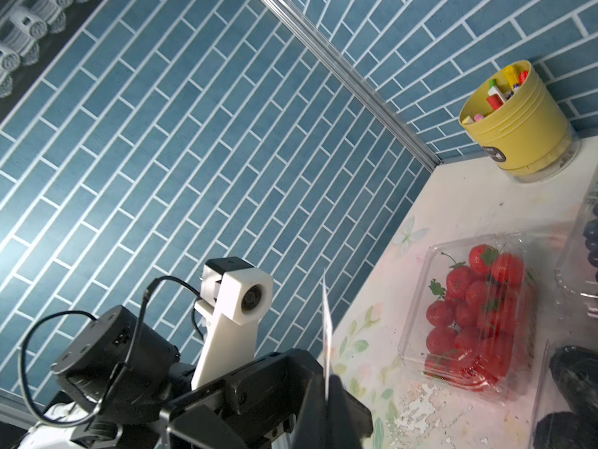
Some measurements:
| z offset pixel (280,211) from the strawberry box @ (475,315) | 0.392 meters |
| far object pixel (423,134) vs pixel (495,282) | Pixel (423,134) |
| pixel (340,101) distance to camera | 0.744 meters |
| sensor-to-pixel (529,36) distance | 0.393 meters |
